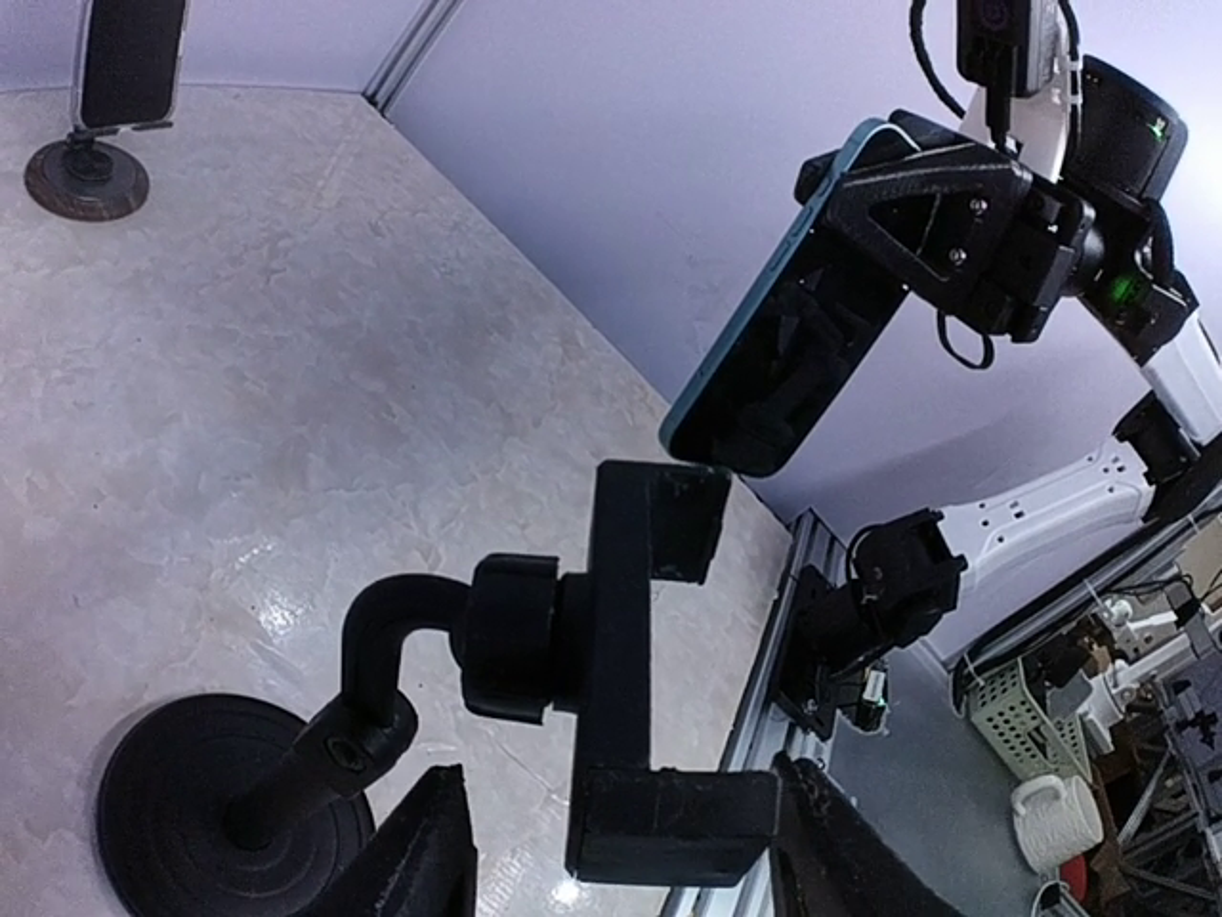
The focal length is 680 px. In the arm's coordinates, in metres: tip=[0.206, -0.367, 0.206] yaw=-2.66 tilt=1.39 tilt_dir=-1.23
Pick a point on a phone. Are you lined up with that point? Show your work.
Phone: at (821, 300)
Going straight down, the gripper lands: below the image
Gap right in the image ≈ 0.059 m
Gap up in the image ≈ 0.170 m
Image right, in the arm's axes = (cos(yaw), sin(yaw)) = (cos(-2.66), sin(-2.66)) = (-0.886, -0.463)
Image up, in the arm's axes = (-sin(yaw), cos(yaw)) = (0.463, -0.886)
Move = gap right × image right + gap up × image up = 0.059 × (-0.886, -0.463) + 0.170 × (0.463, -0.886) = (0.026, -0.178) m
New position = tip + move = (0.206, -0.367) + (0.026, -0.178) = (0.232, -0.545) m
Distance to move = √(0.026² + (-0.178)²) = 0.180 m
Lined up (within 0.02 m)? 0.180 ≥ 0.02, so no
